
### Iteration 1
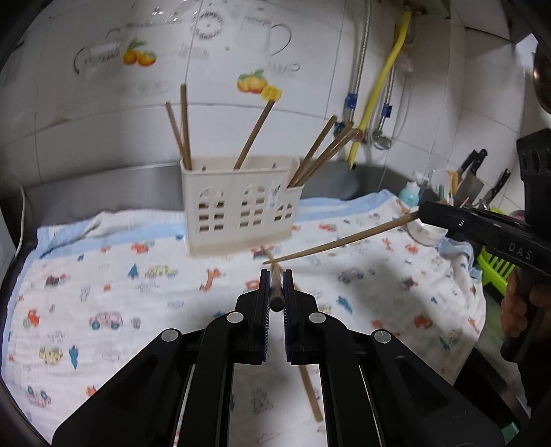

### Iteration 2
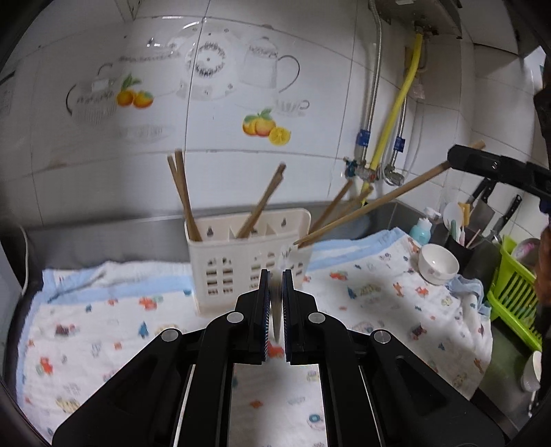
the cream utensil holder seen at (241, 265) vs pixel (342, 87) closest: cream utensil holder seen at (241, 265)
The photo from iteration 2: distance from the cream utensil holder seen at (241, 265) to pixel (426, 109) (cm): 70.2
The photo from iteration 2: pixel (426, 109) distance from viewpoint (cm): 48.2
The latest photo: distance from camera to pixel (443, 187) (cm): 49.6
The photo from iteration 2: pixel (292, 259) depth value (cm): 32.0
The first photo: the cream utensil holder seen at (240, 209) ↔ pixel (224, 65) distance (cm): 27.6
